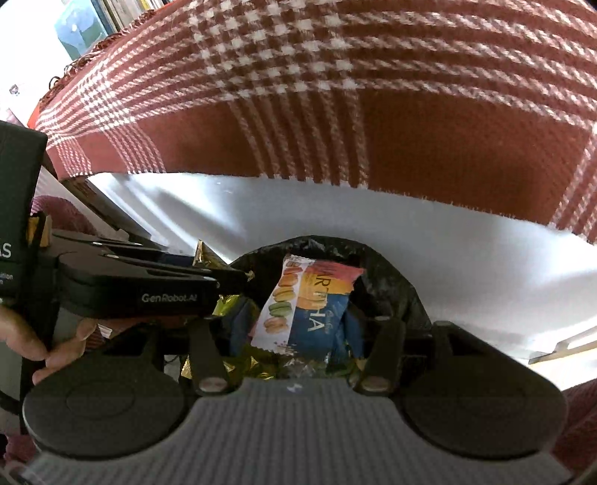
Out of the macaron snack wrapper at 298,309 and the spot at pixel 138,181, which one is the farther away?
The spot at pixel 138,181.
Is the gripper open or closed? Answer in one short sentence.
The gripper is open.
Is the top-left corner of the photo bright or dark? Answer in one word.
Bright
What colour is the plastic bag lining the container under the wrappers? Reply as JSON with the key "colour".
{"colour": "black"}
